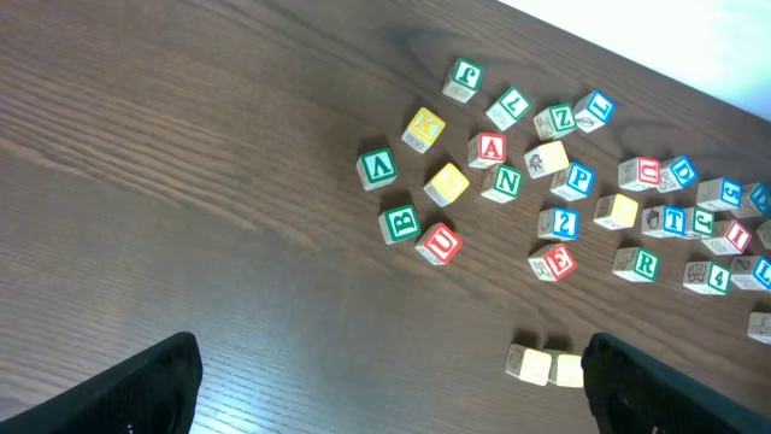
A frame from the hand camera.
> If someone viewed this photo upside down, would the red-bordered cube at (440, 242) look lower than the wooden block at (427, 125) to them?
no
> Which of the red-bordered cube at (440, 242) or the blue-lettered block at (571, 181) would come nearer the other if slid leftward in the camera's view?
the blue-lettered block
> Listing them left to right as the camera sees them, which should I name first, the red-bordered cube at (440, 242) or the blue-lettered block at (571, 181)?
the red-bordered cube
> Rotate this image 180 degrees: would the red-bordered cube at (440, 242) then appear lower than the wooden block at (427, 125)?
no
